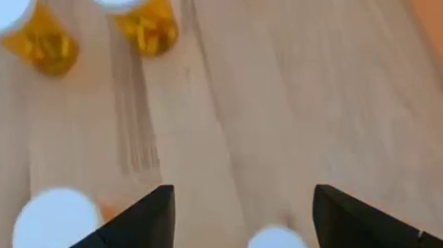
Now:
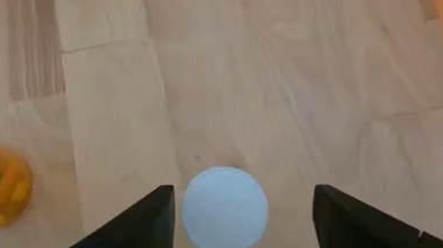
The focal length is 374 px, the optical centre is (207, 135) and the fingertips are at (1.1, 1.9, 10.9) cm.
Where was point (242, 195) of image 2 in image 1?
[288, 245]
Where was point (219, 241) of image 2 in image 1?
out of view
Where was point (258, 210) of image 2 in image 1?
out of view
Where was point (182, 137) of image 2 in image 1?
[246, 197]
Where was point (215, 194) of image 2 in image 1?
[269, 245]
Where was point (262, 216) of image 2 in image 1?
out of view
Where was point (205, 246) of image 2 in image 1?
out of view
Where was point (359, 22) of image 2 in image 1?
[384, 98]
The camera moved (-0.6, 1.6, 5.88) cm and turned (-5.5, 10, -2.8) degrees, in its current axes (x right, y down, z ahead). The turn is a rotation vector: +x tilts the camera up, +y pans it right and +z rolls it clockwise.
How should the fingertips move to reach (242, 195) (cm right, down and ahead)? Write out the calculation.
In image 1: (288, 245)
Lens distortion: small
Without the rotation = (288, 245) rotated by (5.5, -10, 2.8) degrees = (216, 207)
Parallax in x = 216 − 242 = -26 px
Pixels from centre = 216 − 207 = 9 px
Depth = (focal length × move right − pixels from centre × move ahead) / parallax = (374 × (-0.6) − 9 × 5.88) / (-26) = (-224.4 − 52.92) / (-26) = -277.32 / (-26) = 10.7 cm
Right of the camera = (x − centre x) × depth / focal length = (242 − 207) × 10.7 / 374 = 1.0 cm
Down from the camera = (y − centre y) × depth / focal length = (195 − 135) × 10.7 / 374 = 1.7 cm
Offset = (right, down, depth) − fingertips = (1.0, 1.7, 10.7) − (1.1, 1.9, 10.9) = (-0.1, -0.2, -0.2) cm
Between the fingers? yes
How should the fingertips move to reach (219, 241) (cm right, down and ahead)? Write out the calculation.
In image 1: out of view, so can't triangulate
Estimated depth ≈ 11.0 cm
Right of the camera = (x − centre x) × depth / focal length = (219 − 207) × 11.0 / 374 = 0.4 cm
Down from the camera = (y − centre y) × depth / focal length = (241 − 135) × 11.0 / 374 = 3.1 cm
Offset = (right, down, depth) − fingertips = (0.4, 3.1, 11.0) − (1.1, 1.9, 10.9) = (-0.7, 1.2, 0.1) cm
Between the fingers? maybe
